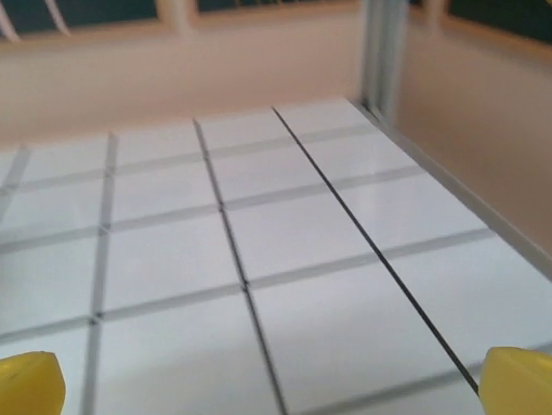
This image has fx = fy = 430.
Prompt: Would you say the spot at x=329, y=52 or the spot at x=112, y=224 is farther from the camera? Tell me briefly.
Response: Looks like the spot at x=329, y=52.

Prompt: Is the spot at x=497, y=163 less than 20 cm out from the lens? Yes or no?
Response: no

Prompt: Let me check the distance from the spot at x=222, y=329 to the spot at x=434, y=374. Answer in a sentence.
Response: That's roughly 12.4 cm.

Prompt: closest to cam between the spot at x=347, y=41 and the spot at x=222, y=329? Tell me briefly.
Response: The spot at x=222, y=329, by the look of it.

